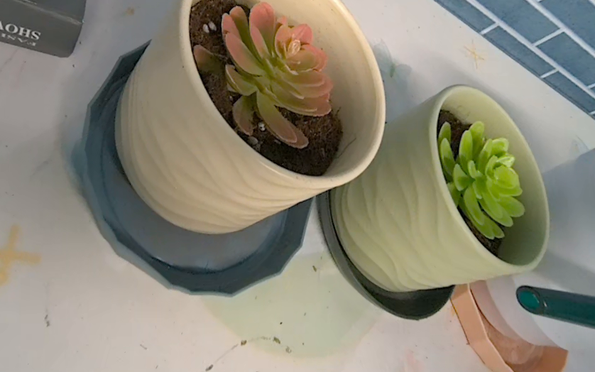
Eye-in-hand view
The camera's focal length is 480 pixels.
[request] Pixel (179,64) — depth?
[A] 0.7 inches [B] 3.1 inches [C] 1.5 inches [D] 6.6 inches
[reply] D
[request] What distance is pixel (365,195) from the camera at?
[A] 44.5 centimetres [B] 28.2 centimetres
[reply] B
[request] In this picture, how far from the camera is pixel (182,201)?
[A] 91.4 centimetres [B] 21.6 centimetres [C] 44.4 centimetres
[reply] B
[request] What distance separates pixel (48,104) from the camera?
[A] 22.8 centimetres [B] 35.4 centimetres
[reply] A
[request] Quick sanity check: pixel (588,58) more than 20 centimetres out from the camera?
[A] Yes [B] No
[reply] A
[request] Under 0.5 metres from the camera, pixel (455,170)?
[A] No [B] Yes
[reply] B
